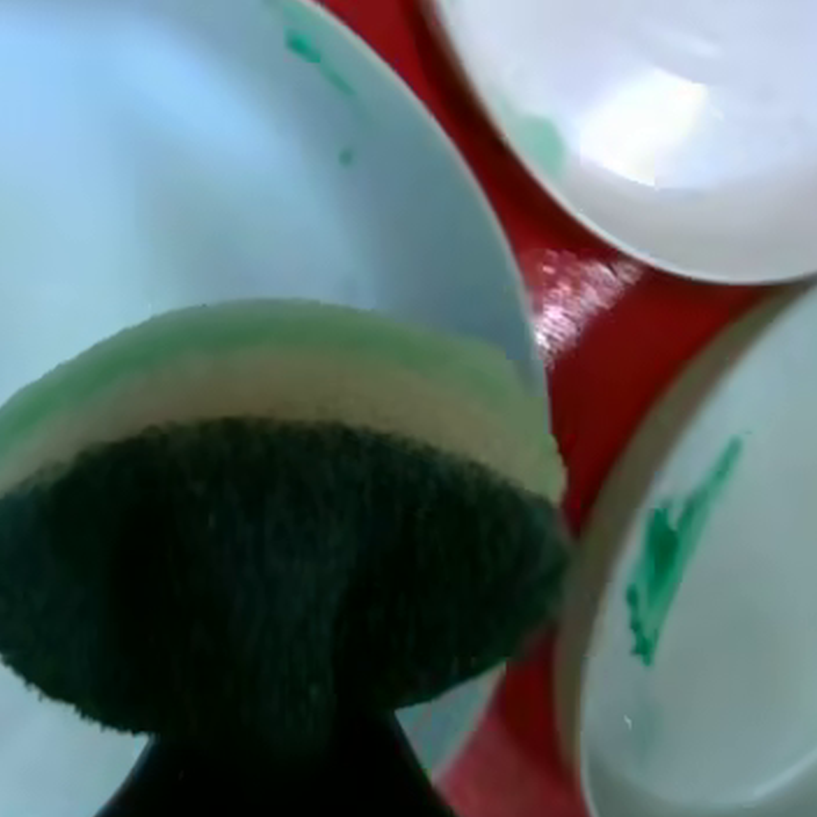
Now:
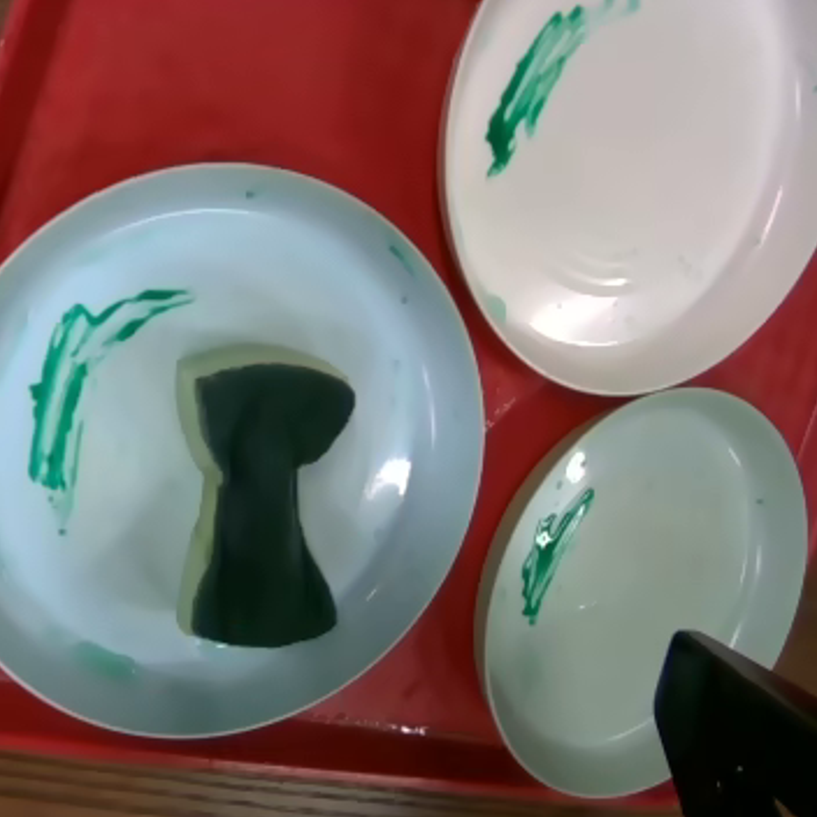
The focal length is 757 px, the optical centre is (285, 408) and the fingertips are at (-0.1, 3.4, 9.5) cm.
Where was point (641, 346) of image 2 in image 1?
[812, 168]
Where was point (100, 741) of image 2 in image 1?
out of view
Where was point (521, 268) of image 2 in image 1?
[581, 48]
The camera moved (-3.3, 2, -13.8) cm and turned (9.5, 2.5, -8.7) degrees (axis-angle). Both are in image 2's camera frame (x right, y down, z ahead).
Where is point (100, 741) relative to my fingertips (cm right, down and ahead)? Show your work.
In image 1: out of view, so can't triangulate
Depth by eye ≈ 24.5 cm
Right of the camera = (x - centre x) · depth / focal length = (100 - 285) · 24.5 / 757 = -6.0 cm
Down from the camera = (y - centre y) · depth / focal length = (741 - 408) · 24.5 / 757 = 10.8 cm
From the fingertips = (right, down, depth) - fingertips = (-6.0, 10.8, 24.5) - (-0.1, 3.4, 9.5) = (-5.9, 7.4, 15.0) cm
Between the fingers? no
